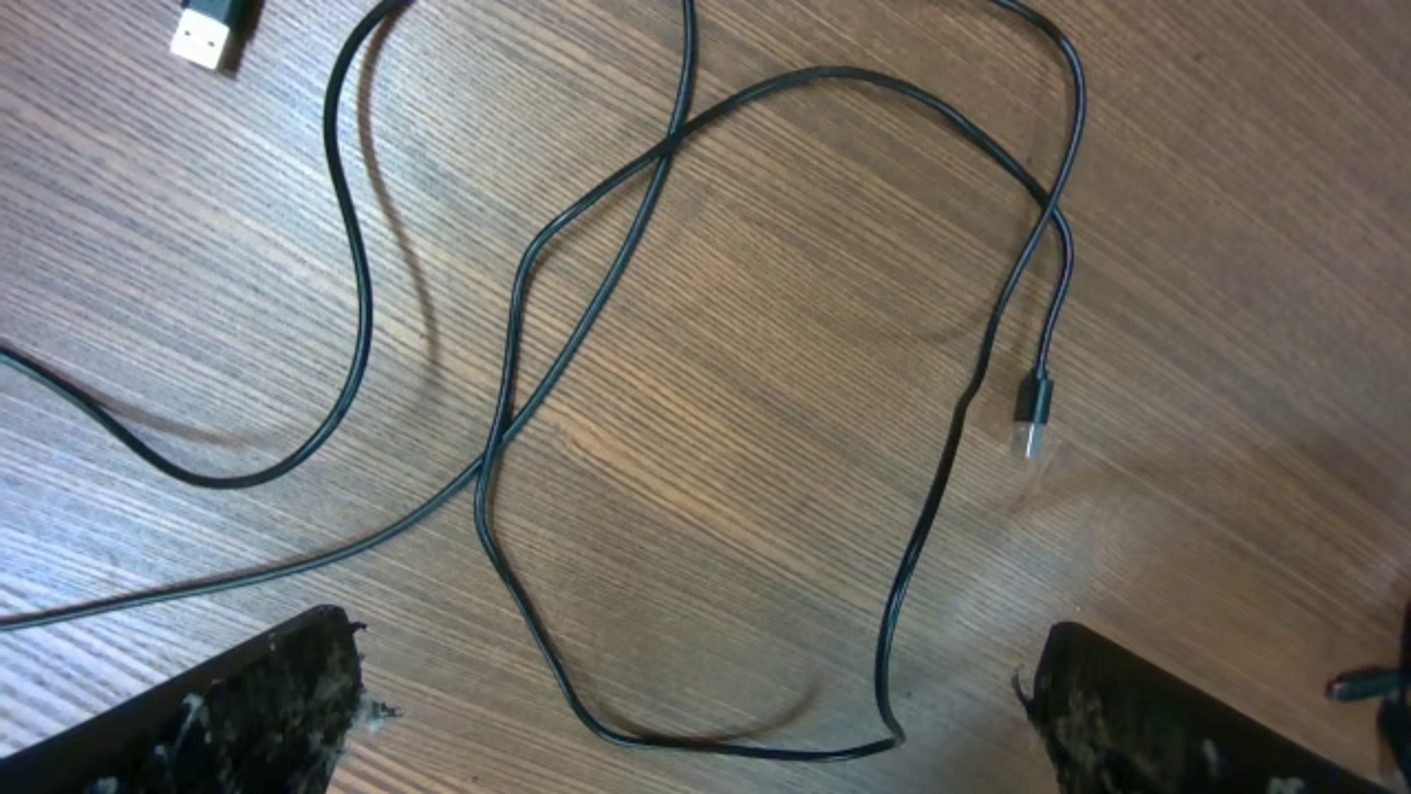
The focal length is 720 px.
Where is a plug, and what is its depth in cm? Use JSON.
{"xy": [1037, 389], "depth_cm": 25.7}
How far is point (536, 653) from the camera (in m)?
0.249
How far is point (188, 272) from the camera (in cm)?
21.5
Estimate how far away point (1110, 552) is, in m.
0.283
